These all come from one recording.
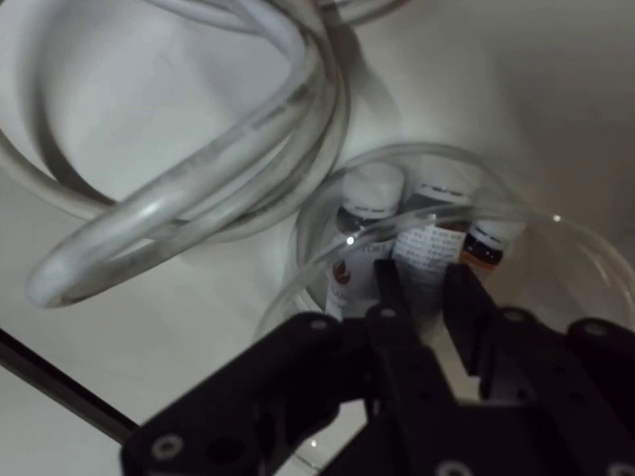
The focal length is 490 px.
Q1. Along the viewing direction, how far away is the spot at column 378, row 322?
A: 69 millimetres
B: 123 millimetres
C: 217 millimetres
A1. B

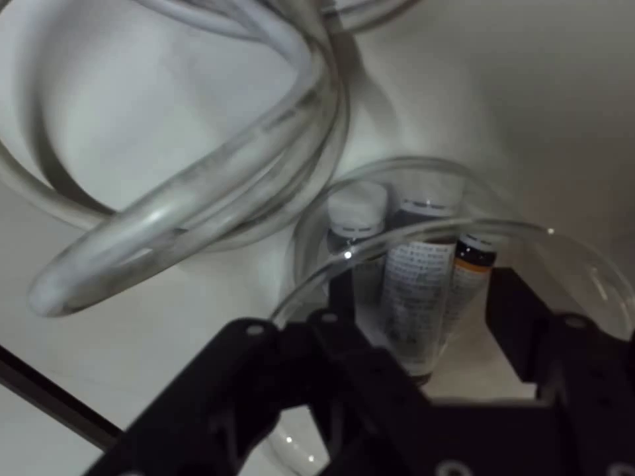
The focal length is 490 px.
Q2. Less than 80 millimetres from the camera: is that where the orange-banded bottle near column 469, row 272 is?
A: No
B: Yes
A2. A

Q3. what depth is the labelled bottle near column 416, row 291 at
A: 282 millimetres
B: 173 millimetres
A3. B

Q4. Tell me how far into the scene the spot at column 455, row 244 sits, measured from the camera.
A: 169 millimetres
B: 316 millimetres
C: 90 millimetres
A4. A

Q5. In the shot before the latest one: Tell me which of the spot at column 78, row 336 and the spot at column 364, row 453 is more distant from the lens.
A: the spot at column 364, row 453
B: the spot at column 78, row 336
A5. B

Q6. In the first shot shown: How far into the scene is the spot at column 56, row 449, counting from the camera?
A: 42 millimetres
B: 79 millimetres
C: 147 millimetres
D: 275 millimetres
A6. D

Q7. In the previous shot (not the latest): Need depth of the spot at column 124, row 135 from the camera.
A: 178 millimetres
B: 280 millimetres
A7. A

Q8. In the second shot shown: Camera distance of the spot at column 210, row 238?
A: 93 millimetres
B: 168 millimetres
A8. B

